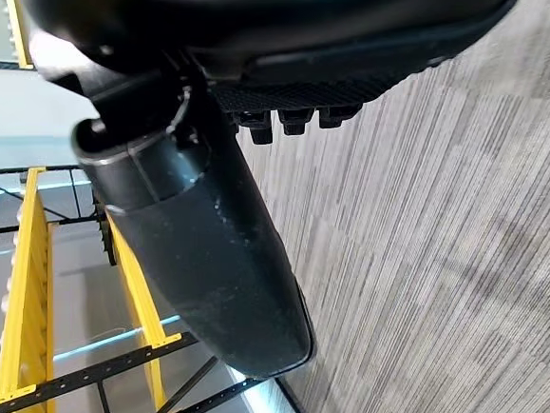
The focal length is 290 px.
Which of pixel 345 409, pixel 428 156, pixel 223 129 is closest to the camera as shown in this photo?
pixel 223 129

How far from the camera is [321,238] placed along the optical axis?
1068 millimetres

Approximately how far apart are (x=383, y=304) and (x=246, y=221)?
902 millimetres

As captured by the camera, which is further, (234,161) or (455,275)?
(455,275)

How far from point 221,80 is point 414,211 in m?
0.779

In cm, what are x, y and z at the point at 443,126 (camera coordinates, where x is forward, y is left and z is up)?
(66.7, -38.1, 18.2)

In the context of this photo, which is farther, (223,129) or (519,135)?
(519,135)

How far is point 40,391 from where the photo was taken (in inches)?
30.64

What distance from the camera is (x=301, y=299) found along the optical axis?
100mm

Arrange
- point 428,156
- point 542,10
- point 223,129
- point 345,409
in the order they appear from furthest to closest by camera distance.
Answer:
point 345,409 > point 428,156 > point 542,10 > point 223,129

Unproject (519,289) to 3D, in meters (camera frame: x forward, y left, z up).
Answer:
(0.579, -0.482, -0.165)

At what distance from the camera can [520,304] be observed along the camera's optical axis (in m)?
0.580

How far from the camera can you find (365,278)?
906mm

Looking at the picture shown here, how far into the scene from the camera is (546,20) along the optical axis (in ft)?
1.641

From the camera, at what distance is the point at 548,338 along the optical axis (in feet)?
1.788

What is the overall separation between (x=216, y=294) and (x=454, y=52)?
7.3cm

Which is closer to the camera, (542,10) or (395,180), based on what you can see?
(542,10)

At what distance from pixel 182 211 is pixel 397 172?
2.621 ft

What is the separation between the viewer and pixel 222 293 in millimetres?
73

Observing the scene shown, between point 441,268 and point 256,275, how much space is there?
0.761 metres

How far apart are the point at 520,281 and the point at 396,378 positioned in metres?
0.465

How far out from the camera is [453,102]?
0.645 meters

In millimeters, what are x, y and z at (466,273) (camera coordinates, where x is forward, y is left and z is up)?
(658, -431, -151)
